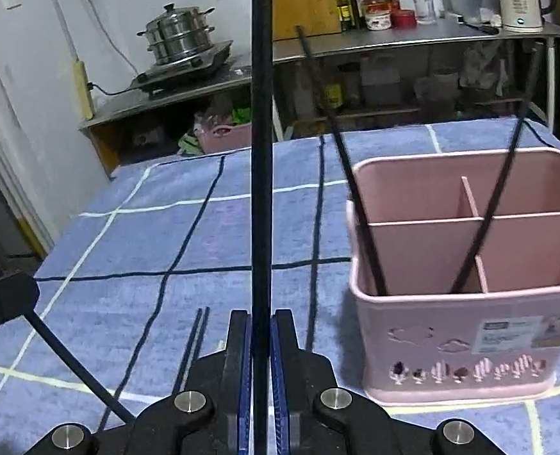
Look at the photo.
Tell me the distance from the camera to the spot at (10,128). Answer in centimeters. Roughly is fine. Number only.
107
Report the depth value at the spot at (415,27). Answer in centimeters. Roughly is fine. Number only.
125
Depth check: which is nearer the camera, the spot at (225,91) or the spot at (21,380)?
spot at (21,380)
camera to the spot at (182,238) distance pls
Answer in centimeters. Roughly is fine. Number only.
48
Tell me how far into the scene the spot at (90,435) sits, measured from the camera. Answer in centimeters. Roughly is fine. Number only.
6
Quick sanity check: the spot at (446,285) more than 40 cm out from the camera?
No.
